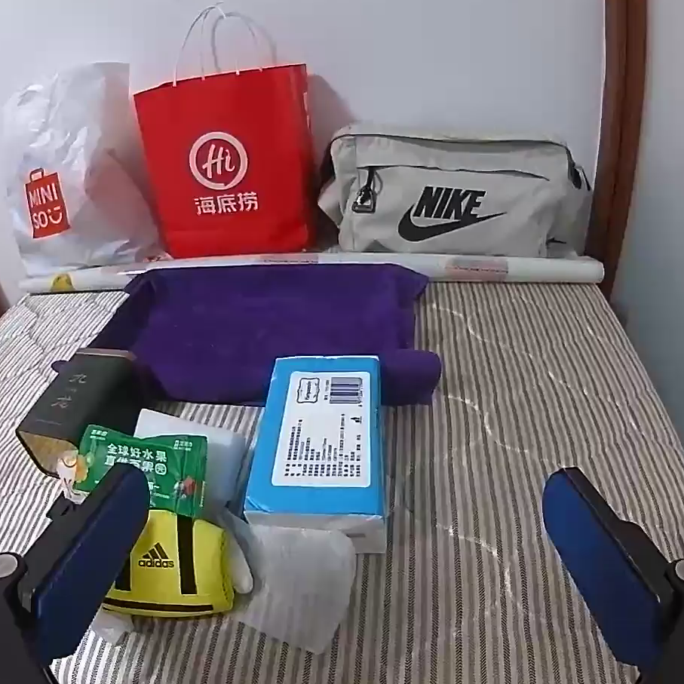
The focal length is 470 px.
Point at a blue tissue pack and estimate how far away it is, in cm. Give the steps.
Position in the image: (318, 453)
Endpoints: (253, 454), (382, 454)
Size in pixels = 382 - 253 = 129 px
True size ~ 8.9 cm
Depth = focal length * true size / size in pixels = 470 * 8.9 / 129 = 32.4 cm
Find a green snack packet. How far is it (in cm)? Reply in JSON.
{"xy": [171, 463], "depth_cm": 29.7}
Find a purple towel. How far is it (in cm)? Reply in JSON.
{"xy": [209, 330], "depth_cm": 53.1}
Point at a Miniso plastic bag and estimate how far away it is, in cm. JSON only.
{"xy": [75, 184], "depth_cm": 55.4}
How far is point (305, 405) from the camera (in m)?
0.347
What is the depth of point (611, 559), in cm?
7.1
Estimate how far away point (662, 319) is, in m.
0.579
